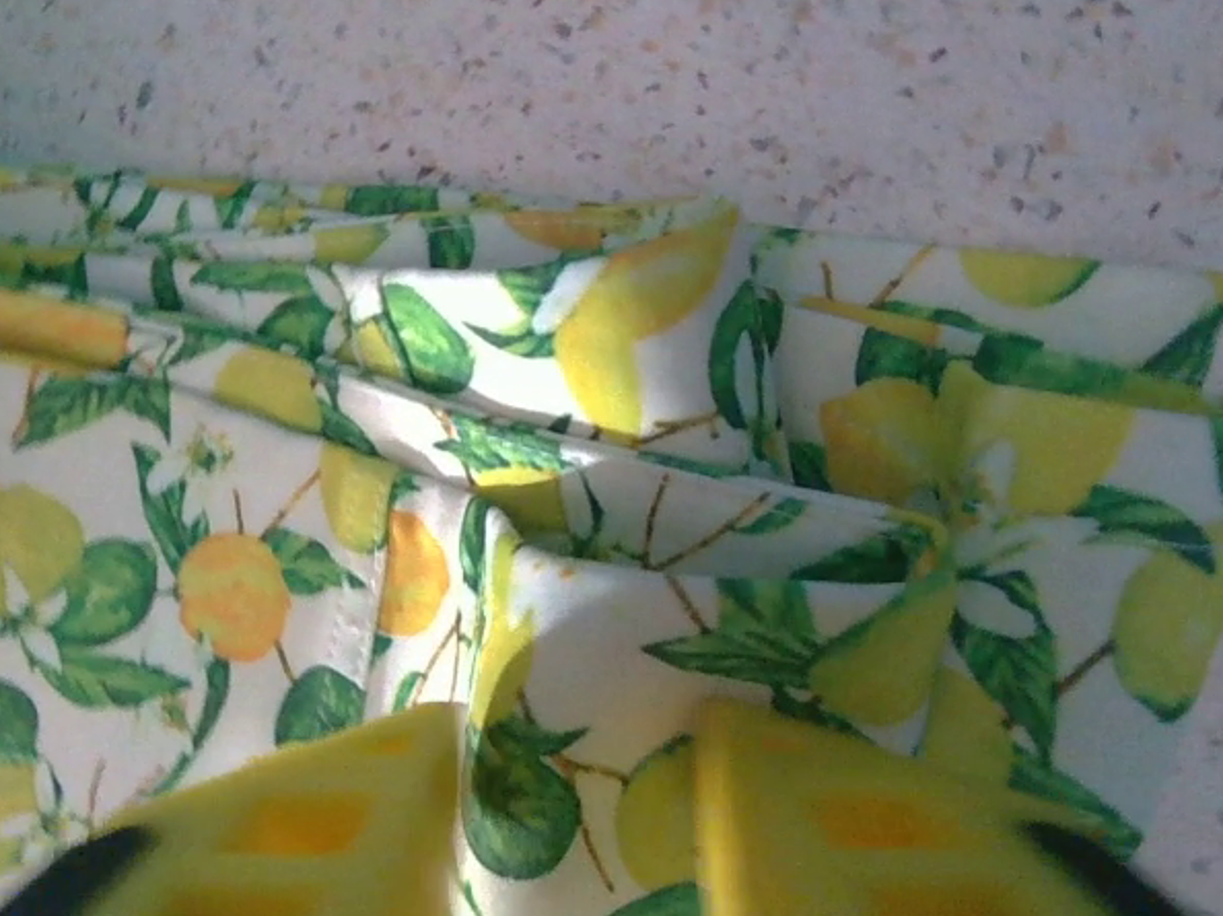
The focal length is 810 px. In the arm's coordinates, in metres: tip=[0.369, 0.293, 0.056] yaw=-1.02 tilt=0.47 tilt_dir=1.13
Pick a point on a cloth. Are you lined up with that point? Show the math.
Cloth: at (287, 464)
Where the gripper would land: (579, 741)
Offset right in the picture ~ -0.055 m
Offset up in the picture ~ 0.029 m
Picture right, in the arm's axes = (cos(yaw), sin(yaw)) = (cos(-1.02), sin(-1.02)) = (0.523, -0.852)
Picture up, in the arm's axes = (-sin(yaw), cos(yaw)) = (0.852, 0.523)
Move = offset right * picture right + offset up * picture up = -0.055 * (0.523, -0.852) + 0.029 * (0.852, 0.523) = (-0.004, 0.062) m
New position = tip + move = (0.369, 0.293) + (-0.004, 0.062) = (0.365, 0.355) m
Distance to move = sqrt((-0.004)**2 + 0.062**2) = 0.062 m
Lined up (within 0.02 m)? 0.062 >= 0.02, so no
